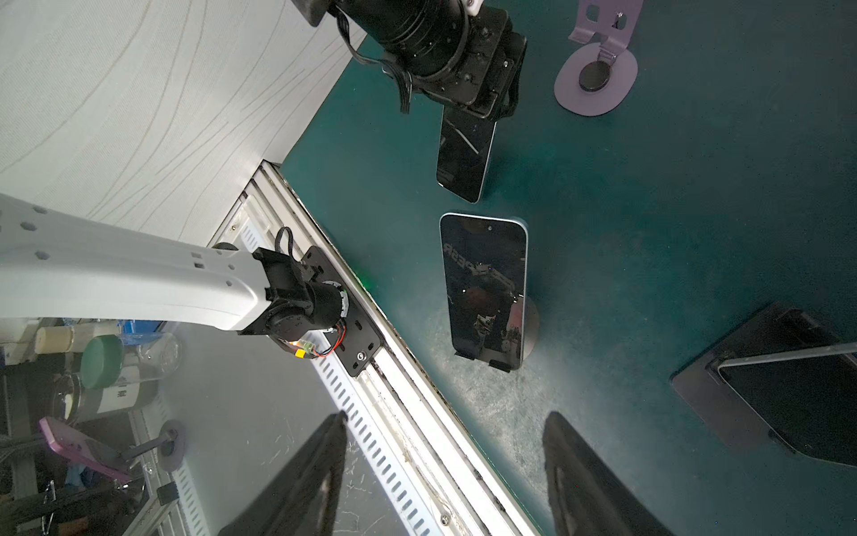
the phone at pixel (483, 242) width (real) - 0.07 m
